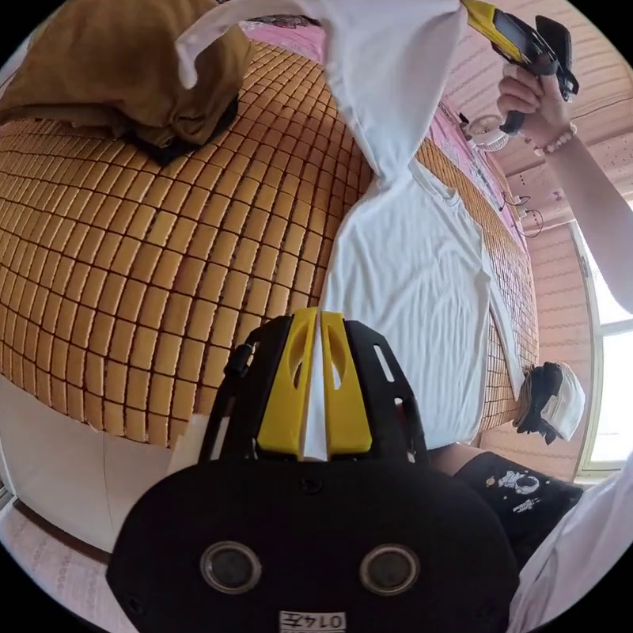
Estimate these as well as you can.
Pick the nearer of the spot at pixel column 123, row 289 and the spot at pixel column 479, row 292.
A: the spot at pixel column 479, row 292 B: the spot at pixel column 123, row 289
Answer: B
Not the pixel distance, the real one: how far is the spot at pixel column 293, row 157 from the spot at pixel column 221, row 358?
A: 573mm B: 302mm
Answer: B
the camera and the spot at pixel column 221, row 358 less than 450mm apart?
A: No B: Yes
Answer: B
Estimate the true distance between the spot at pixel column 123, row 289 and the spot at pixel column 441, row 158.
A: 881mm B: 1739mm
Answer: A
